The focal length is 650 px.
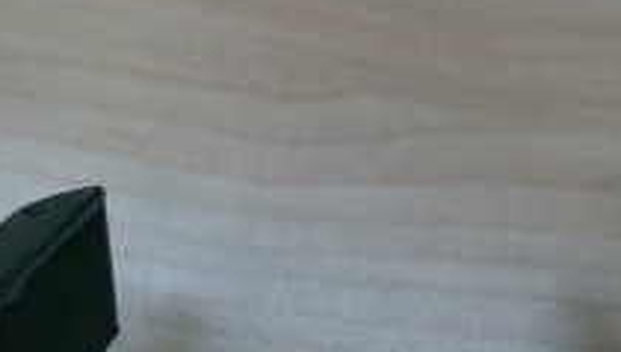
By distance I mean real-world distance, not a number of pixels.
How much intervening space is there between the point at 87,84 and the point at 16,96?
0.01 meters

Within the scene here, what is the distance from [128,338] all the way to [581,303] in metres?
0.08

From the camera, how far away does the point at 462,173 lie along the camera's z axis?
0.12 metres

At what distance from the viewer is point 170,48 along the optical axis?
13.9cm

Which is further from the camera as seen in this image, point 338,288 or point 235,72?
point 235,72

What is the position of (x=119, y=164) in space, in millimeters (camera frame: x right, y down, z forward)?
(-37, -2, 128)

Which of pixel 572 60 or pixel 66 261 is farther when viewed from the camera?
pixel 572 60

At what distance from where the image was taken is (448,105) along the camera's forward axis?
130 millimetres

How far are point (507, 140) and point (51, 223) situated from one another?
85 millimetres

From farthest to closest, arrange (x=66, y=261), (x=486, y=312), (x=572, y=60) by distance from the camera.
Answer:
(x=572, y=60) > (x=486, y=312) > (x=66, y=261)

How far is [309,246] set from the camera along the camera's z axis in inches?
4.65

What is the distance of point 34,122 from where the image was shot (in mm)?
133

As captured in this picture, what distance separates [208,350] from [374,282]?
3.1 centimetres

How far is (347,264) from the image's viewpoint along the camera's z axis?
11.6 centimetres

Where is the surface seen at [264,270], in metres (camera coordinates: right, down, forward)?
(-0.008, 0.017, 0.117)

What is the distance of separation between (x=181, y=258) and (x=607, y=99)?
90 millimetres

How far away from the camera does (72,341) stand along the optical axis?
79 millimetres

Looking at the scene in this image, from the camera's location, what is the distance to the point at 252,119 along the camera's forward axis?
0.13 metres

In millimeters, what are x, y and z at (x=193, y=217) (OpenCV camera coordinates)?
(-22, 8, 122)

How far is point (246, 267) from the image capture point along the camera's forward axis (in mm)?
117

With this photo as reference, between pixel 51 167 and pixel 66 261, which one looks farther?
pixel 51 167

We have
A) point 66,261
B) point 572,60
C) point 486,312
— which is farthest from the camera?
point 572,60

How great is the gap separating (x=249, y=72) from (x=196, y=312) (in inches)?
2.01
